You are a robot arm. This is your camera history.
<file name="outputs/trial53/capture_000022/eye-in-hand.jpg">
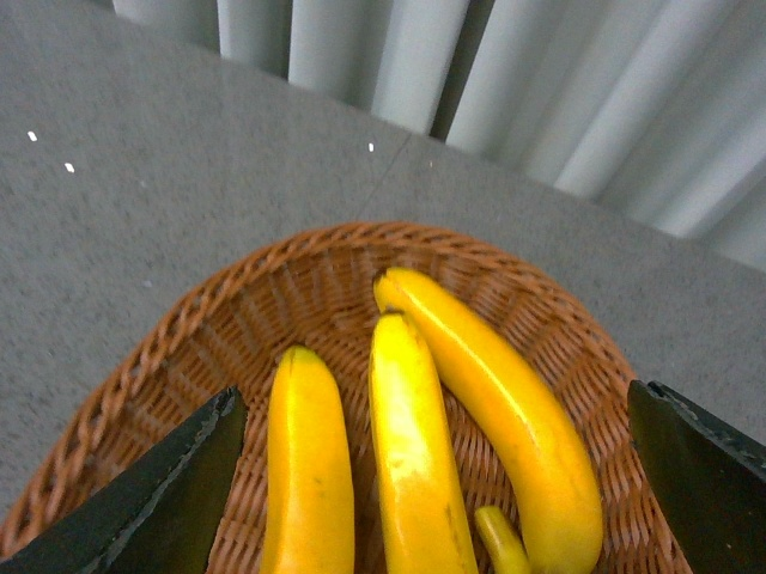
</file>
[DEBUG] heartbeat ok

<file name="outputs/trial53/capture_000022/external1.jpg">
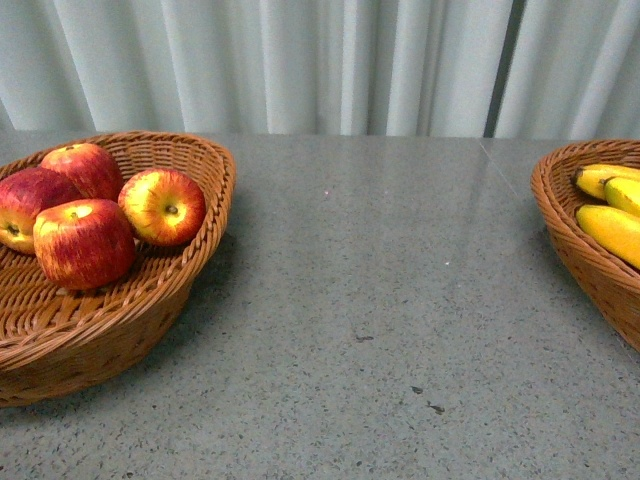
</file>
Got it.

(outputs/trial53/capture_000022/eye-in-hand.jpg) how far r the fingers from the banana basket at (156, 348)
About 0.160 m straight-line.
